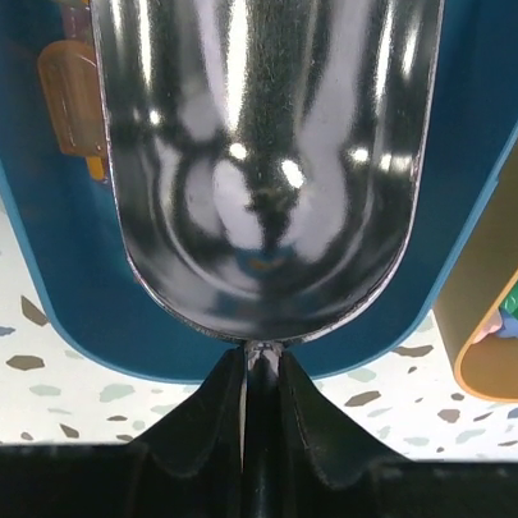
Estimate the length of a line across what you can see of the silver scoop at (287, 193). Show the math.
Actual size ≈ 6.6 cm
Opposite edges: (115, 193), (417, 193)
Apparent size = 417 - 115 = 302 px
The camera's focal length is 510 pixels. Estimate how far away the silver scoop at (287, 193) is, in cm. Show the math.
Depth = focal length · actual size / apparent size = 510 · 6.6 / 302 = 11.1 cm
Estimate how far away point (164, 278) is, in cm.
11.5
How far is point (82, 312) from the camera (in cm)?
13.8
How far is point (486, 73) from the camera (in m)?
0.107
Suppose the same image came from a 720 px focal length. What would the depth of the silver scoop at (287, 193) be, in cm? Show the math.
Depth = focal length · actual size / apparent size = 720 · 6.6 / 302 = 15.7 cm
